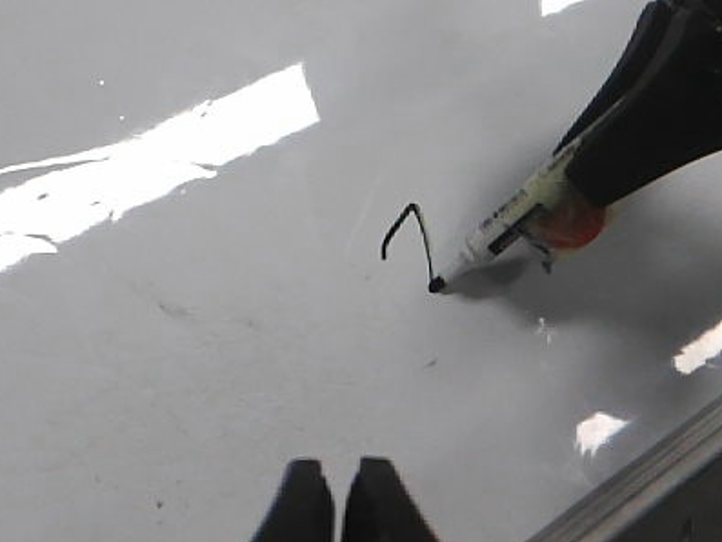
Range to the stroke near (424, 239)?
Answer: It's roughly 37.8cm from the lens.
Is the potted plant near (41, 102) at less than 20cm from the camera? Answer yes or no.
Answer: I don't see the potted plant anywhere in the frame.
